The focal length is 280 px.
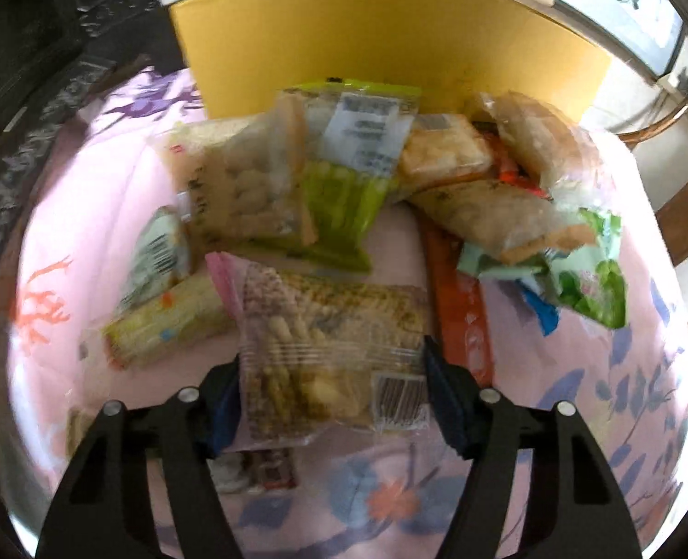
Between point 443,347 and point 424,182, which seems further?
point 424,182

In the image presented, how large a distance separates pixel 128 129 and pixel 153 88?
0.10 metres

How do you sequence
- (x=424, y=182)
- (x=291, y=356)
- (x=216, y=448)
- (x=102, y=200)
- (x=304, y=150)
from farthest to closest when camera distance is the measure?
1. (x=102, y=200)
2. (x=424, y=182)
3. (x=304, y=150)
4. (x=291, y=356)
5. (x=216, y=448)

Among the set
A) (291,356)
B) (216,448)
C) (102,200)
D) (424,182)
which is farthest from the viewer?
(102,200)

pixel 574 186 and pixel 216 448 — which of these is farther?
pixel 574 186

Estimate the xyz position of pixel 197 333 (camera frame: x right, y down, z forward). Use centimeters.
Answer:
(-7.1, 2.7, 12.3)

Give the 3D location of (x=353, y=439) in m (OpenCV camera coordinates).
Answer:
(0.005, 0.076, 0.119)

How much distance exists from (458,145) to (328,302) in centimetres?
12.4

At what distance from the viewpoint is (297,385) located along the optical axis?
91 mm

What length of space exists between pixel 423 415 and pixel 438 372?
20 millimetres

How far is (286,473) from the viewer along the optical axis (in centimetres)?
10.8

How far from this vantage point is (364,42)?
11.6 cm

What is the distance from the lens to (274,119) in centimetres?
11.9

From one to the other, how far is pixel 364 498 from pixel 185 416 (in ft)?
0.32

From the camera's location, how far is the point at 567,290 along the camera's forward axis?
0.10m

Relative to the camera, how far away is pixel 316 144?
118 millimetres

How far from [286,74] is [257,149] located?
6.0 cm

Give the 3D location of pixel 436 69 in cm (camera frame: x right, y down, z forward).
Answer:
(5.9, -12.9, 13.3)

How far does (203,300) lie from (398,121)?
0.12 metres

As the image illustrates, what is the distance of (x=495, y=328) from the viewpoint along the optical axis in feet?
0.46

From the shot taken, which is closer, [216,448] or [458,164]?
[216,448]

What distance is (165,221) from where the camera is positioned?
0.13m

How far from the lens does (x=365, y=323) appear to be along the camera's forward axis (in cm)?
10.8
